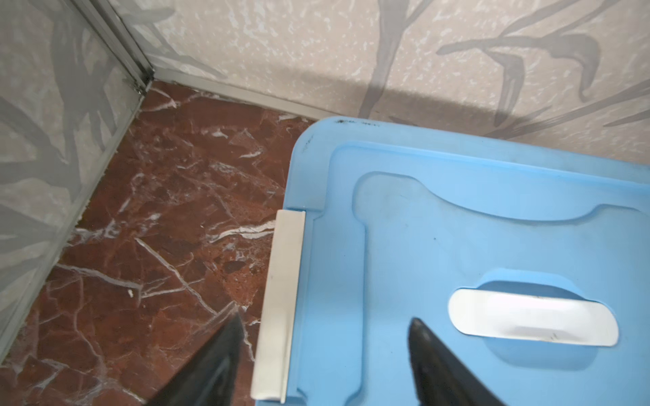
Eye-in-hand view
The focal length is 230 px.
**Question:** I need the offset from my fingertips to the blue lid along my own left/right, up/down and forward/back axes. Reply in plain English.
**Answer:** In the end effector's own frame, reaching the blue lid takes a move of 3.1 inches right, 0.5 inches up and 2.9 inches forward.

